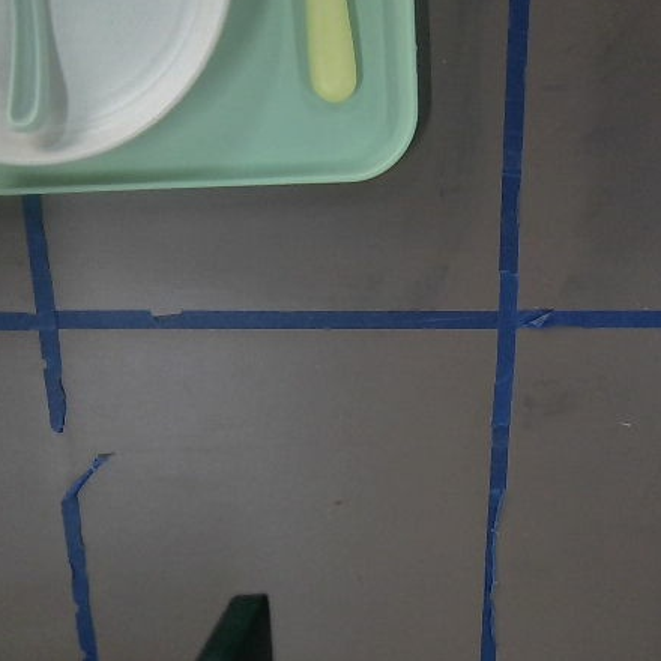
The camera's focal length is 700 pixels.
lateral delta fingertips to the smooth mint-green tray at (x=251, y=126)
0.100 m left

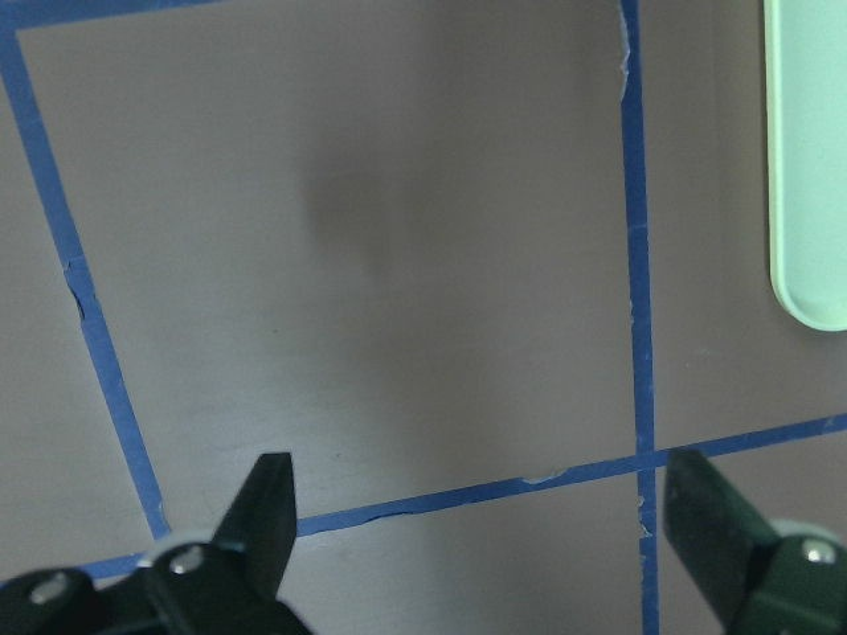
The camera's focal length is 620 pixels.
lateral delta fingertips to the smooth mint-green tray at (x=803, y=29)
0.142 m right

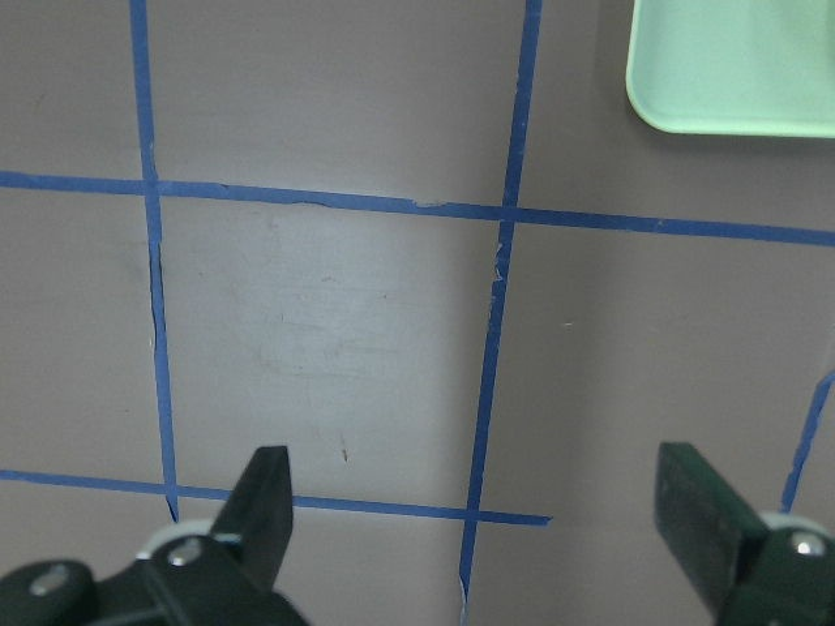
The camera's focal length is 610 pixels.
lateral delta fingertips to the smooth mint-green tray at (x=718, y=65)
0.160 m right

